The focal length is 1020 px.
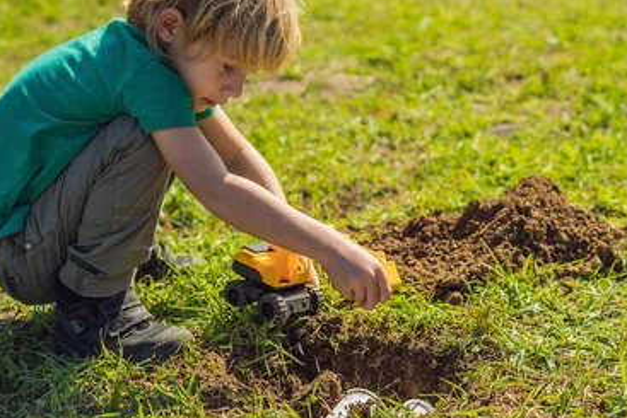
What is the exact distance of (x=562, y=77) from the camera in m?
5.38

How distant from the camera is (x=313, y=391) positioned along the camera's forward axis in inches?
117

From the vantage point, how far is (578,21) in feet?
20.9

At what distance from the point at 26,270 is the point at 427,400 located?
129 centimetres

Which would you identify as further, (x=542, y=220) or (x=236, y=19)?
(x=542, y=220)

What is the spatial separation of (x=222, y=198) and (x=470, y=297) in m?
0.91

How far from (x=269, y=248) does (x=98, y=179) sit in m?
0.59

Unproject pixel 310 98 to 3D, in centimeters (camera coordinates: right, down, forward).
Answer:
(-2, -59, 540)

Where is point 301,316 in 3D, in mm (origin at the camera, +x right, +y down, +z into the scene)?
(-37, 338, 3207)

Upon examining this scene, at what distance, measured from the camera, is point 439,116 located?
16.4 ft

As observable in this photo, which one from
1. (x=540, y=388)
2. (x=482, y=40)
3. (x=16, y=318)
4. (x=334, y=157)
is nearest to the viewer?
(x=540, y=388)

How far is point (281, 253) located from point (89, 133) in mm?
682

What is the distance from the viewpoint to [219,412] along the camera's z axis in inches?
114

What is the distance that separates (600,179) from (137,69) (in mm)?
2159

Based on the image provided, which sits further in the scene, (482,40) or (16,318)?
(482,40)

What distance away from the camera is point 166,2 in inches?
115

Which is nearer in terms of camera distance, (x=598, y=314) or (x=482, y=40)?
(x=598, y=314)

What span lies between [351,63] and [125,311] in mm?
3036

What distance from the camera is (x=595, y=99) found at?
505 cm

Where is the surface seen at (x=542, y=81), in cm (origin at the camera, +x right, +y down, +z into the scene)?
(122, -68, 539)

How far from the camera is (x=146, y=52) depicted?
295 centimetres

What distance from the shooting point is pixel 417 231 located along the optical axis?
3760mm

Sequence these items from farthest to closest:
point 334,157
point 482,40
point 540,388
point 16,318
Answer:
1. point 482,40
2. point 334,157
3. point 16,318
4. point 540,388
